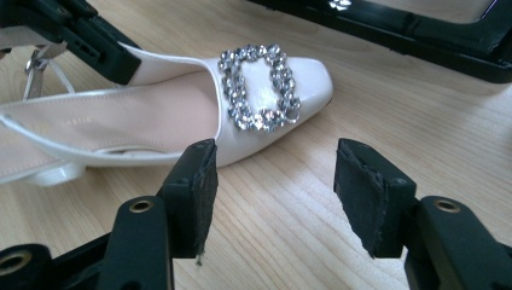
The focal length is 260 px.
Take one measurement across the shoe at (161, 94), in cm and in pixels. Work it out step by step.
Actual span ~ 7.0 cm
Opposite edges: (157, 54), (169, 164)
Apparent span = sqrt((169 - 157)**2 + (164 - 54)**2) = 111 px
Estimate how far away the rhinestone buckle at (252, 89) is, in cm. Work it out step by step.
Actual span ~ 4.1 cm
Opposite edges: (225, 97), (293, 79)
Apparent span = sqrt((293 - 225)**2 + (97 - 79)**2) = 70 px
Distance = focal length * actual span / apparent span = 260 * 4.1 / 70 = 15.2 cm
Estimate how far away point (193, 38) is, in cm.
26.6
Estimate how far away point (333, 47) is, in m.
0.216
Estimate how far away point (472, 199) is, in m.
0.139
